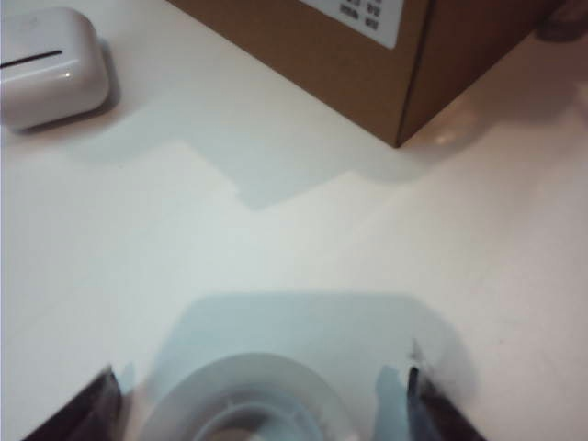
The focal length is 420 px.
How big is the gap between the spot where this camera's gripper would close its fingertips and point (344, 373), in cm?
2.4

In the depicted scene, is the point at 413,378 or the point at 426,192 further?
the point at 426,192

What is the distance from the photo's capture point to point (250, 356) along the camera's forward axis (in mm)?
105

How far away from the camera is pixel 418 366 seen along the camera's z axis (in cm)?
10.8

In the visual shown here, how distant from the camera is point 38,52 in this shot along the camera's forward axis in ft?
0.465

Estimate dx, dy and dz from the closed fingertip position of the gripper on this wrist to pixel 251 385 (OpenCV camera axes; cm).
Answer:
(-0.3, 0.1, 0.4)

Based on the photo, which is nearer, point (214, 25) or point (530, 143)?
point (530, 143)

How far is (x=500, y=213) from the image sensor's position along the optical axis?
131mm

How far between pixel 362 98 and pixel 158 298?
9.1cm

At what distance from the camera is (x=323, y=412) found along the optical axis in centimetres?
9.8

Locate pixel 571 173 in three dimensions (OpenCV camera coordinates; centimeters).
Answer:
(8.9, -1.6, 13.8)

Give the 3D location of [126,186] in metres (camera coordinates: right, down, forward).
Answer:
(-0.059, -0.012, 0.141)

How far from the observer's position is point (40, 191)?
0.460 feet

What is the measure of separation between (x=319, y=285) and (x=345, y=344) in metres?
0.018

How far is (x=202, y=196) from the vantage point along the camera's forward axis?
13.8cm

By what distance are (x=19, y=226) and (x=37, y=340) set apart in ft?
0.132

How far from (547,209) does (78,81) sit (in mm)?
162

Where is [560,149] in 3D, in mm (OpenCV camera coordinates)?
(89, -25, 144)

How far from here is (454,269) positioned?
12.2 centimetres

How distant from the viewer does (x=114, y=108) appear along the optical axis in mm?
159

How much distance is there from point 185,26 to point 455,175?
0.434ft

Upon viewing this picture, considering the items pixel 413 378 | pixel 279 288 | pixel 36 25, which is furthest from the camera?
pixel 36 25

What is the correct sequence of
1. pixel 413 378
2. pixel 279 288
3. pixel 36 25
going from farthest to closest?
pixel 36 25 → pixel 279 288 → pixel 413 378

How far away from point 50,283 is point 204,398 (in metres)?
0.062

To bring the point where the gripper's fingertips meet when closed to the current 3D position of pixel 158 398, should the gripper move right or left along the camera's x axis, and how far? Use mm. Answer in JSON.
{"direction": "left", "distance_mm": 27}

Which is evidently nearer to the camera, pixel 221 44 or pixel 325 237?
pixel 325 237
